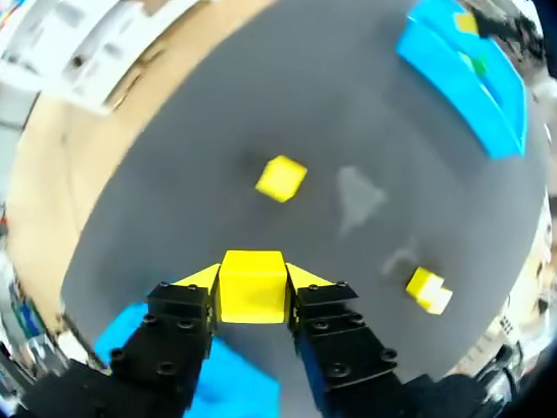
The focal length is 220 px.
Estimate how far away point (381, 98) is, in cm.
20.8
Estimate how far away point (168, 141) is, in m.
0.253
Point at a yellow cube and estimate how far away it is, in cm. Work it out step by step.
Location: (281, 178)
Edges: (271, 196), (291, 160)
Size in the image = sqrt((291 - 271)**2 + (196 - 160)**2) = 41 px
True size ~ 3.8 cm
Distance = focal length * true size / size in the image = 220 * 3.8 / 41 = 20.4 cm
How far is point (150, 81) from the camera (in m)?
1.115
